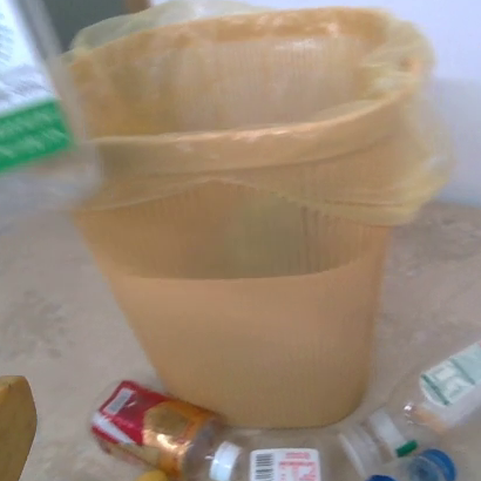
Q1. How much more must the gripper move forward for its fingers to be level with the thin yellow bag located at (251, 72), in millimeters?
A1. 385 mm

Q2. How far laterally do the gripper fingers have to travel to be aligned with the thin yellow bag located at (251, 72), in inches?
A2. left: 0.5 in

